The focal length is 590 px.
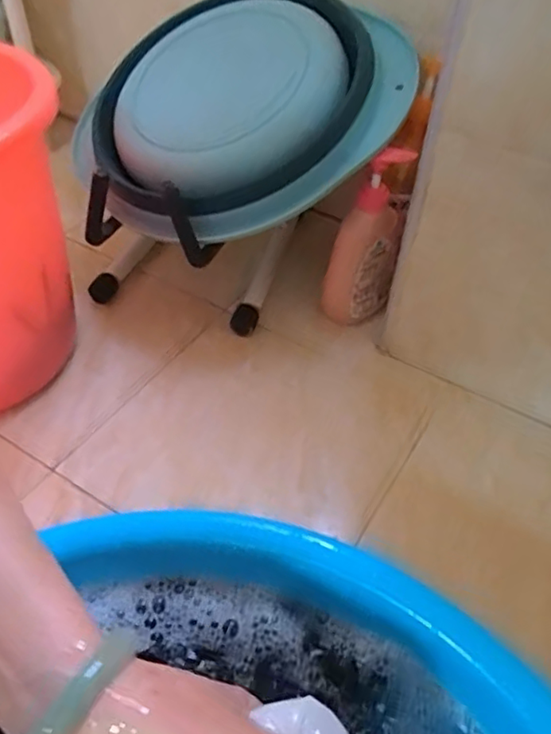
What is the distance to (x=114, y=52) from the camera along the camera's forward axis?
97.0 cm

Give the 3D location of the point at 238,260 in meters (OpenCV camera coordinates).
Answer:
(-0.050, -0.144, 0.802)

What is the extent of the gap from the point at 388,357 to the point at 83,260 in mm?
462

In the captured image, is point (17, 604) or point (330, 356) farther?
point (330, 356)

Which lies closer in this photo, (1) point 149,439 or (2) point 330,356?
(1) point 149,439

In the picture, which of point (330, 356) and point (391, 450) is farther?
point (330, 356)

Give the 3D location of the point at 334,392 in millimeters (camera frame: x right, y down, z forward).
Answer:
(69, 30, 691)

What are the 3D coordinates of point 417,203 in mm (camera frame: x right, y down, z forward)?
(136, -156, 561)

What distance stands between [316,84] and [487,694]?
0.599 meters

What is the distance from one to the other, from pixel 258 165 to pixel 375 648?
1.670 feet

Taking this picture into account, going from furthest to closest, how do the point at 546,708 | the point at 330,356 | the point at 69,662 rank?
the point at 330,356 > the point at 546,708 > the point at 69,662

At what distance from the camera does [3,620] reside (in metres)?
0.236

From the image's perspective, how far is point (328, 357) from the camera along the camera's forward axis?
2.395ft

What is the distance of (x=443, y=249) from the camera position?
0.583 meters

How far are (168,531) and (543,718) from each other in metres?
0.238

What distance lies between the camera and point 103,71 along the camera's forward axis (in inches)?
39.05

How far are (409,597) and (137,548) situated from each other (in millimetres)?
172

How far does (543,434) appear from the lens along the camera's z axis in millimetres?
664

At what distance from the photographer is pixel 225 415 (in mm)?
662

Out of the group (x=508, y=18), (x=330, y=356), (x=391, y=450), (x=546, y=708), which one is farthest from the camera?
(x=330, y=356)

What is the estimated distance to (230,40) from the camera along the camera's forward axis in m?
0.722

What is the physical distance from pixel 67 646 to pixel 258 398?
0.457 m

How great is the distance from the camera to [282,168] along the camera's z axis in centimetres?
64.5
